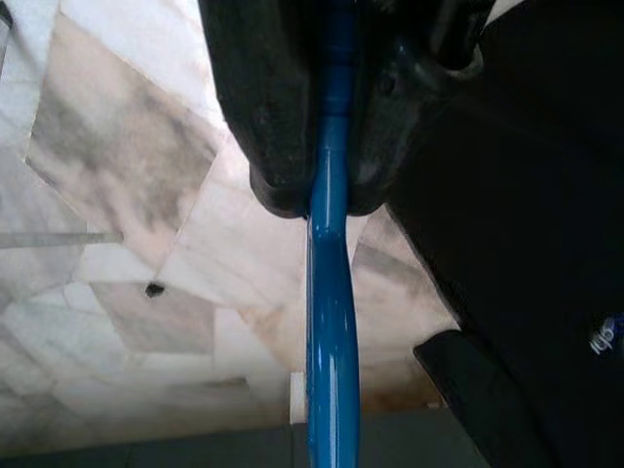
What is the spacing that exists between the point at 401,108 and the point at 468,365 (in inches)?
13.88

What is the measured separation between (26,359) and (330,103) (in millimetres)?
1303

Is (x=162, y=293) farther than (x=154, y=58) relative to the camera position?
Yes

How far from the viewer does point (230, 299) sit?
96.4 centimetres

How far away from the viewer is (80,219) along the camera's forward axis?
825 millimetres

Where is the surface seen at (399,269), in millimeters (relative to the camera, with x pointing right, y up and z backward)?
(205, -73, -923)

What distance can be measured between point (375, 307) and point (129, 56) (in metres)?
0.749

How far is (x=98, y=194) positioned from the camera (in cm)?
79.3

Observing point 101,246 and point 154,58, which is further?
point 101,246

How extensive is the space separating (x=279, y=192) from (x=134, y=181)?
31.14 inches

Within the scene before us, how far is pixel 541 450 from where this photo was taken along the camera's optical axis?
0.285 meters

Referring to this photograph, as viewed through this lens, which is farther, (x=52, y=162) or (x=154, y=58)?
(x=52, y=162)

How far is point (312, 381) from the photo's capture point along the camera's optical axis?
0.229 ft

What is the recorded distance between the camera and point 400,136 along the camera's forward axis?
6.4cm

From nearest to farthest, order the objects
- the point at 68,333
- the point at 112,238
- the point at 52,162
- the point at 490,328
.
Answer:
the point at 490,328 → the point at 52,162 → the point at 112,238 → the point at 68,333

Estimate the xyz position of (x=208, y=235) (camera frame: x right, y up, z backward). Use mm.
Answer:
(-228, 7, -858)

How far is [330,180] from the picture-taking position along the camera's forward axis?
7.3cm

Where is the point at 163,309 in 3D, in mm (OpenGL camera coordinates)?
(-371, -178, -972)

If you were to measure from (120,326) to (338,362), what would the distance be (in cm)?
107.4

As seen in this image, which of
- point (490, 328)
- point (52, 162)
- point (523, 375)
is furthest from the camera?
point (52, 162)

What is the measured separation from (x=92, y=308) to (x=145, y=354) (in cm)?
19.5

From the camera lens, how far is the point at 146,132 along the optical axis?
723mm

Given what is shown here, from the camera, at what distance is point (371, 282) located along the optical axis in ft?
3.092
